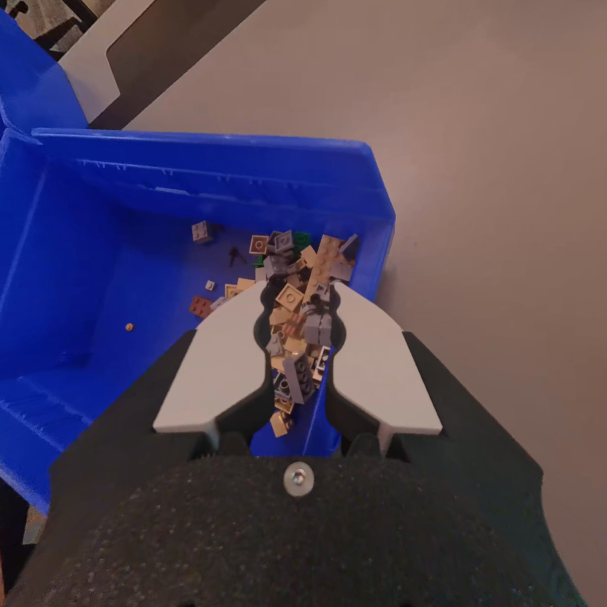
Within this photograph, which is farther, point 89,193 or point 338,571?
point 89,193

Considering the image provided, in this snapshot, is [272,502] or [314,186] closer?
[272,502]

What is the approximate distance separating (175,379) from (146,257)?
247 mm

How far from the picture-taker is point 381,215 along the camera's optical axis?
14.7 centimetres

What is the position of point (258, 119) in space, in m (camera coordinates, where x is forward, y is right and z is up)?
(0.251, -0.044, 0.182)

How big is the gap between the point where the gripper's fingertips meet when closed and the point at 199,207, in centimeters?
13.7

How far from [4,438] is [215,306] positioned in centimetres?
15.8

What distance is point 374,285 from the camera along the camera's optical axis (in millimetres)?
148

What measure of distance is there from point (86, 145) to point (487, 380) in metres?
0.314

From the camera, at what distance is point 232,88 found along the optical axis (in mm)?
266

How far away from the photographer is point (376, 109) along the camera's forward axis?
0.214 meters

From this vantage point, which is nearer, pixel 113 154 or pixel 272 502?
pixel 272 502

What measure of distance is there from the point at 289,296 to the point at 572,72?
246mm

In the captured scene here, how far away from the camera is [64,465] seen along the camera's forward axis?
0.176 feet

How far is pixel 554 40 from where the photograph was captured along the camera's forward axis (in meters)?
0.178

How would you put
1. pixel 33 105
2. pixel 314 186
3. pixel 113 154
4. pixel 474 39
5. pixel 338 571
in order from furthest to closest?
pixel 33 105 > pixel 474 39 > pixel 113 154 > pixel 314 186 > pixel 338 571

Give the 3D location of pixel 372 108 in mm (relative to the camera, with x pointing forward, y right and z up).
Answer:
(215, 59, 164)

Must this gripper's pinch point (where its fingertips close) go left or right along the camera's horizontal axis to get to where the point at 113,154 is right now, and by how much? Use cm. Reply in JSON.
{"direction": "left", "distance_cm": 12.9}

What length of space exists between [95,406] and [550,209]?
37.8 centimetres

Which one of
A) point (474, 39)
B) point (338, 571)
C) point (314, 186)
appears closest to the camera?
point (338, 571)

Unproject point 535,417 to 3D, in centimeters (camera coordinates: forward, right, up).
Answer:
(15.6, 14.3, -7.0)

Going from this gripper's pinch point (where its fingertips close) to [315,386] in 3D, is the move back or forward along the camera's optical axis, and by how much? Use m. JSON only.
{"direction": "forward", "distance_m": 0.045}

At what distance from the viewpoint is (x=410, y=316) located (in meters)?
0.186

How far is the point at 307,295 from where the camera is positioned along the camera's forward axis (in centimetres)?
19.1

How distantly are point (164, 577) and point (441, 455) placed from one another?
5.5 centimetres

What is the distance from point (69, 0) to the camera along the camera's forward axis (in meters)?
1.170

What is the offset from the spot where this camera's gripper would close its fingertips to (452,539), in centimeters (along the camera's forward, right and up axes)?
(-10.1, 2.6, -4.8)
